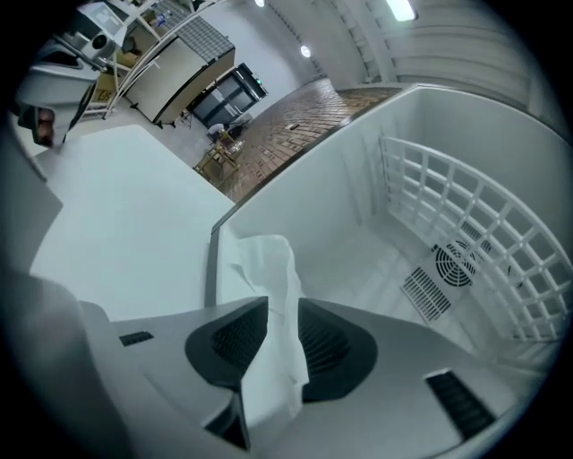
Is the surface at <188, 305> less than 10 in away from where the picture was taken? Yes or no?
Yes
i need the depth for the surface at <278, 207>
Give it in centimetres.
17
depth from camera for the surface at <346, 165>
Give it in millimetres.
163
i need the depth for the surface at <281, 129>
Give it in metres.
1.47
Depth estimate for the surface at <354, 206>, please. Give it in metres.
0.21
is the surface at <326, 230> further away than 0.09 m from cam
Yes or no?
Yes
